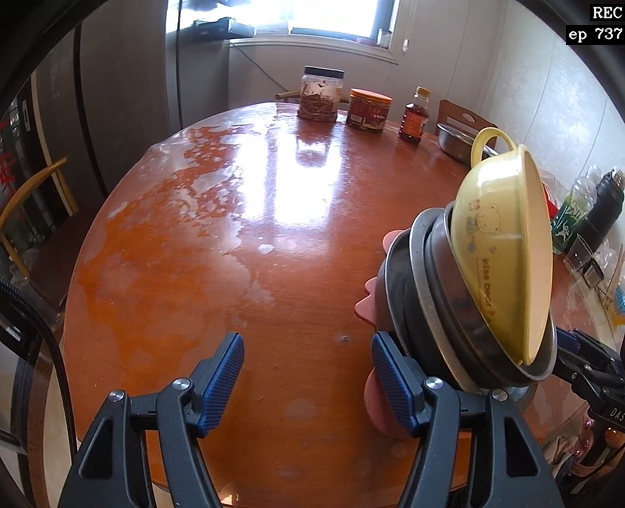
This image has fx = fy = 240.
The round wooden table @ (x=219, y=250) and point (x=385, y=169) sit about 29.7 cm from each other.
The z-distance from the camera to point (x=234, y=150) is 33.3 cm.
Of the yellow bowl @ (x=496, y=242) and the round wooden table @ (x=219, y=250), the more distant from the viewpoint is the round wooden table.
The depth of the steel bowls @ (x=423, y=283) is 9.9 cm.
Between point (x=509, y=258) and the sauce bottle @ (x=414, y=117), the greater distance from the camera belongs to the sauce bottle @ (x=414, y=117).
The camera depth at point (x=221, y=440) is 10.7 cm.
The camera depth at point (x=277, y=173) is 29.3 cm.
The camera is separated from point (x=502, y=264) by 6.6 cm.
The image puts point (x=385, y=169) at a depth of 35.3 cm.
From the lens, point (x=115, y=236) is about 19.1 cm away.
